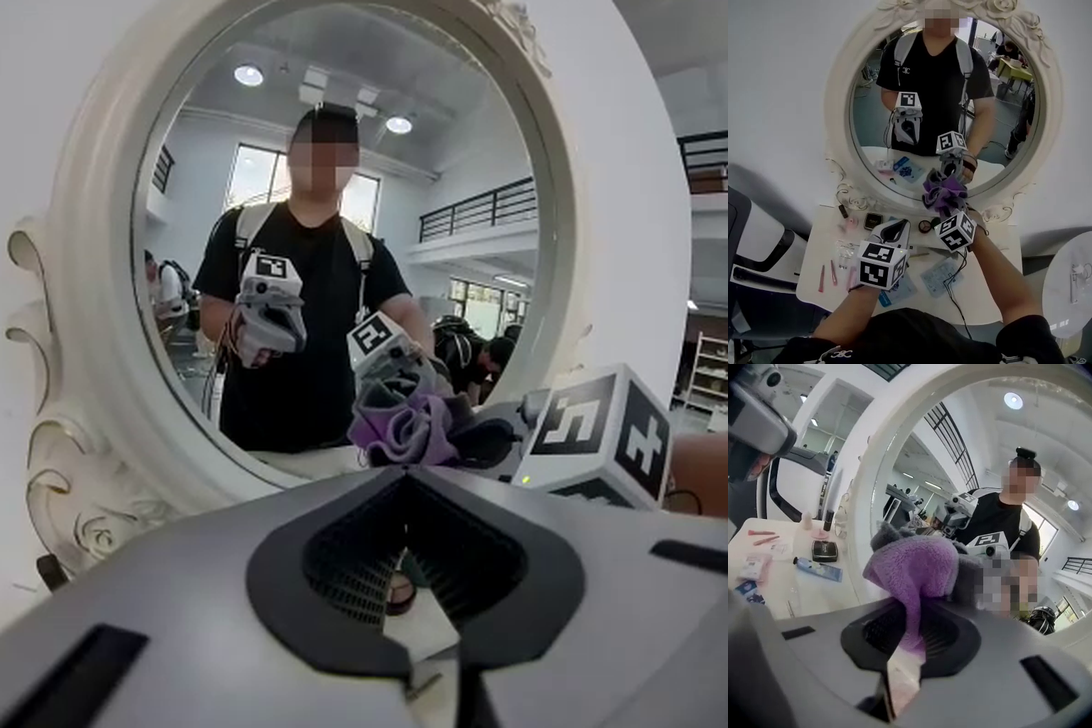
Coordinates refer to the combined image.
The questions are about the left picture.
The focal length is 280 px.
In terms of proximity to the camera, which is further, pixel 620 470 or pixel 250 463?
pixel 250 463

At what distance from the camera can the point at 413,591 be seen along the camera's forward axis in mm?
257

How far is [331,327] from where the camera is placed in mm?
637

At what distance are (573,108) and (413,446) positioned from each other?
496mm

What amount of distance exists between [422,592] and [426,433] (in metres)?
0.200

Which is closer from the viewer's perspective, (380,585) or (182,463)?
(380,585)

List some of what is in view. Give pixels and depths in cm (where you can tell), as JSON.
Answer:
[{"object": "mirror", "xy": [112, 237]}, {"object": "cloth", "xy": [405, 424], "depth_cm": 24.7}]

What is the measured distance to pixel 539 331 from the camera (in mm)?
324

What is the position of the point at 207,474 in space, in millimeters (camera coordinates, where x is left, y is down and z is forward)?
(115, 82, 190)

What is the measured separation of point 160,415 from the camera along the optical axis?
0.171 metres

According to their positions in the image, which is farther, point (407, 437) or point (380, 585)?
point (407, 437)

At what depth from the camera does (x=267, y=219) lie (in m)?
0.602

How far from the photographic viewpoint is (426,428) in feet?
0.744

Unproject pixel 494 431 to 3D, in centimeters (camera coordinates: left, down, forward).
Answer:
(-11.7, 6.4, 23.4)

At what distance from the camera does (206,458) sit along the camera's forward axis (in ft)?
0.644

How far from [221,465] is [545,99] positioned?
0.532 m

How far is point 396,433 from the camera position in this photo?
250 millimetres

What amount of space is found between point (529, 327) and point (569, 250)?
12.0cm
